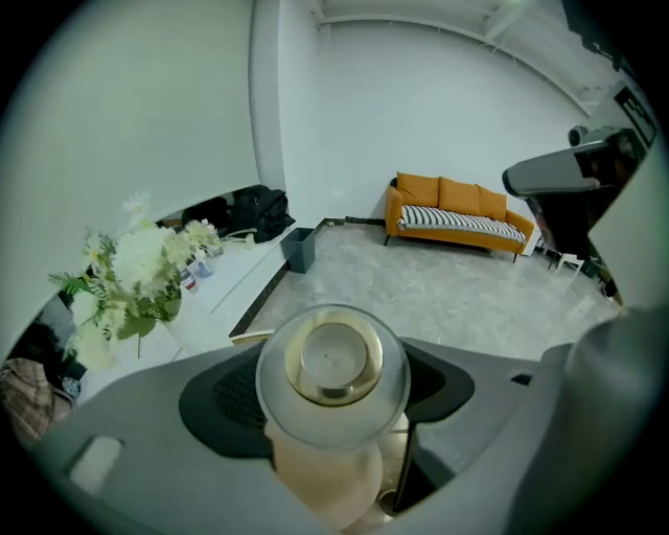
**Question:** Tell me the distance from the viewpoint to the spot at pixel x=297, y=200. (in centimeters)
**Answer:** I'd say 125.1 centimeters.

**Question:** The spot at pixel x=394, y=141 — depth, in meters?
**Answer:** The camera is 1.499 meters from the spot at pixel x=394, y=141.

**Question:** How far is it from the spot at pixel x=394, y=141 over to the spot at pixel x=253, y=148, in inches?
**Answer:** Close to 60.7 inches.

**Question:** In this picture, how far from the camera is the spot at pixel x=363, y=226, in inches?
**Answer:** Maybe 85.0 inches.

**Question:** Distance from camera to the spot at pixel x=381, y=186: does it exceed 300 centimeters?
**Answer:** No

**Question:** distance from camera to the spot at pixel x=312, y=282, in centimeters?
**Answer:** 118.2 centimeters, roughly.

